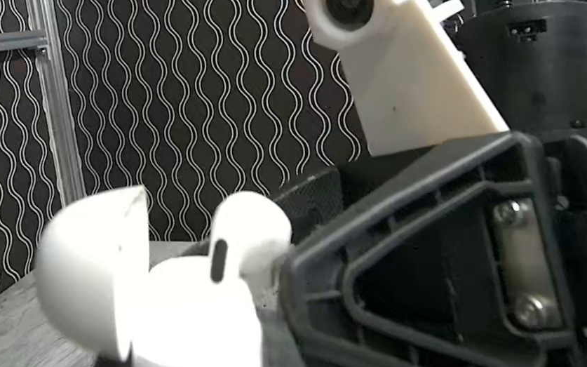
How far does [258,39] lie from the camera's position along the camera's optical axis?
78.1cm

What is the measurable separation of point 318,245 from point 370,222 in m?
0.016

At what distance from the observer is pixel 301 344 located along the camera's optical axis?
0.105m

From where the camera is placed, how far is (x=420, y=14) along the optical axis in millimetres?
156

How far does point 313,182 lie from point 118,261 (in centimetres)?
10.9

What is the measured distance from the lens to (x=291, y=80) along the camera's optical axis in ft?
2.602

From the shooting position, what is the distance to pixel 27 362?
600 millimetres

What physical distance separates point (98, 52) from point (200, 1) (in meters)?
0.253

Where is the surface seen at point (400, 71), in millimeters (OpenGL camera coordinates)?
(36, 37, -168)

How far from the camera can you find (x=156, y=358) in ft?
0.238

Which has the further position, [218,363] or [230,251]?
[230,251]

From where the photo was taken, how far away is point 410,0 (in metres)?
0.156

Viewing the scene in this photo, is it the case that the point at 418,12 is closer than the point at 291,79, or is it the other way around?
the point at 418,12

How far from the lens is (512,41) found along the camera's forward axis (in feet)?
0.692

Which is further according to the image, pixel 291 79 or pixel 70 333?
pixel 291 79

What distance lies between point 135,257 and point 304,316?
0.038 meters

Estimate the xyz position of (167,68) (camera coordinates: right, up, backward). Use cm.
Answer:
(-23.8, 20.2, -84.2)

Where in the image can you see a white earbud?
[247,234]
